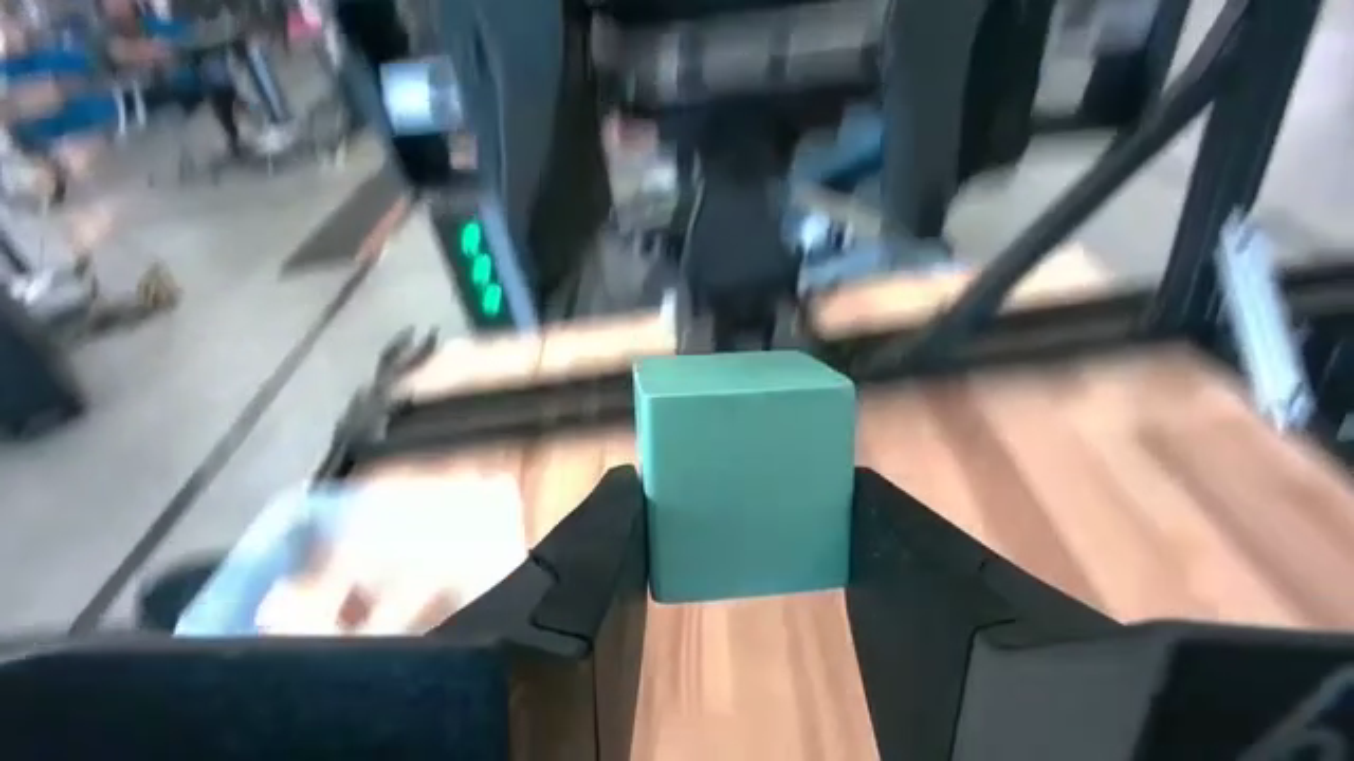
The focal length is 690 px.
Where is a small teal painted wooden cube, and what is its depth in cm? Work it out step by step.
Position in the image: (743, 476)
Endpoints: (643, 481), (852, 469)
Apparent span = sqrt((852 - 643)^2 + (481 - 469)^2) = 209 px
Physical span: about 3.0 cm
Distance from the camera = focal length * physical span / apparent span = 690 * 3.0 / 209 = 9.9 cm
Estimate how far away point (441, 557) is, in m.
0.472
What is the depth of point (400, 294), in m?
3.198
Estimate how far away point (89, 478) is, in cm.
237.2
